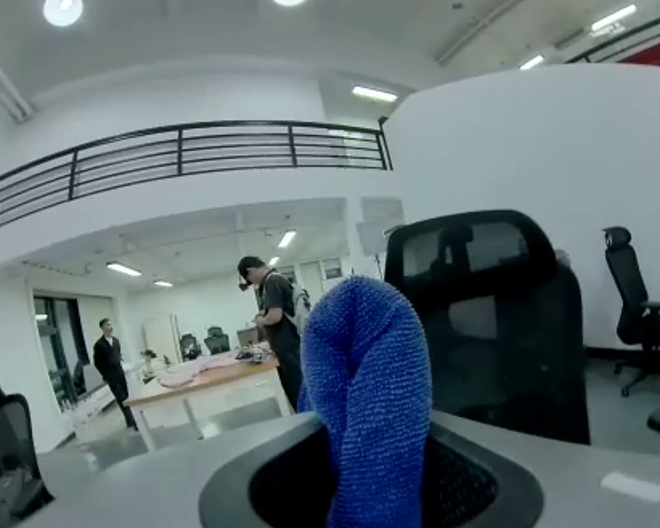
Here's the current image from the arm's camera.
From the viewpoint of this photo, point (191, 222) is 10.0 ft away.
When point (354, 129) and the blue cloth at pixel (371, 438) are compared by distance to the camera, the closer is the blue cloth at pixel (371, 438).
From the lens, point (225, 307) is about 19.1 ft away.
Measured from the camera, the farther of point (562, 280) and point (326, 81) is point (326, 81).
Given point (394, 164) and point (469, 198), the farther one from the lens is point (394, 164).
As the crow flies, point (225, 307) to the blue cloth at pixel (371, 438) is 21.0 ft.
